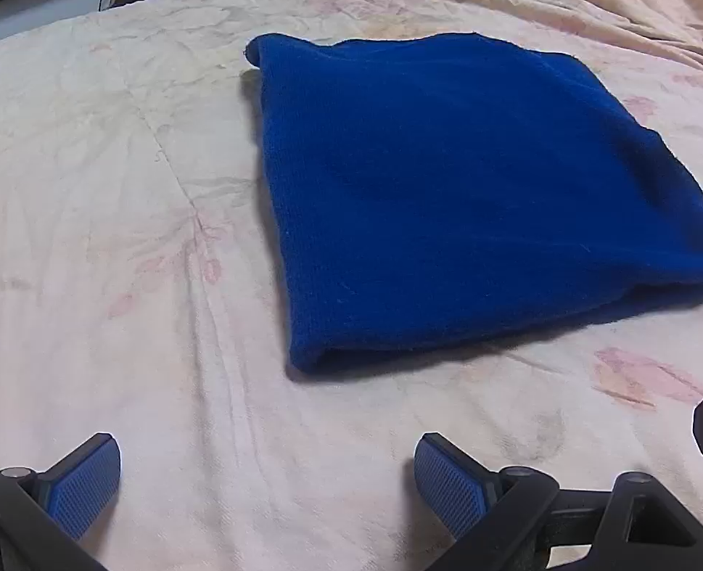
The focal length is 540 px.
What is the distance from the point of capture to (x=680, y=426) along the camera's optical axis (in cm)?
16.8

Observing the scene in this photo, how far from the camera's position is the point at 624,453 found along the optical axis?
16.1cm

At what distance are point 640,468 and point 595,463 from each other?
18 mm

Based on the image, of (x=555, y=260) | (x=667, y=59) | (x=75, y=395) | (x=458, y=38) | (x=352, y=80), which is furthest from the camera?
(x=667, y=59)

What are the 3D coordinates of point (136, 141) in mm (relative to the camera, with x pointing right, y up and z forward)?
(-132, 93, 315)

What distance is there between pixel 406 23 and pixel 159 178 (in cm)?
31.3

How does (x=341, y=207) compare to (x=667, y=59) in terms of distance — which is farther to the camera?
(x=667, y=59)

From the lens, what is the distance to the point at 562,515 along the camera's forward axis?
3.68 inches

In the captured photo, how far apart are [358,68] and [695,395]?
0.796ft

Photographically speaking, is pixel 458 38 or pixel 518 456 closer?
pixel 518 456

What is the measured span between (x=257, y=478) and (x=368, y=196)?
0.417ft

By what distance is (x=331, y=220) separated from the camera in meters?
0.218

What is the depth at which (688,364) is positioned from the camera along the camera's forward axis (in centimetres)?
18.8

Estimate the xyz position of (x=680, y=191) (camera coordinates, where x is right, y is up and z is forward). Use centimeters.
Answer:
(16.4, 4.7, 23.1)

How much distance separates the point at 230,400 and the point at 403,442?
0.195ft

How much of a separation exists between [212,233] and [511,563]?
206 millimetres

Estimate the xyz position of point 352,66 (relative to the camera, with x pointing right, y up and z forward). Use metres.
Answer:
(0.004, 0.128, 0.302)

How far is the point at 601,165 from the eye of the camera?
253 millimetres

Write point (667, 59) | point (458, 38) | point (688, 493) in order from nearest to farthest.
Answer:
point (688, 493)
point (458, 38)
point (667, 59)

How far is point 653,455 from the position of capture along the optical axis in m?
0.160

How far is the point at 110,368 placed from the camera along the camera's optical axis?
18.6cm

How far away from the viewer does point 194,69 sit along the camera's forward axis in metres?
0.400
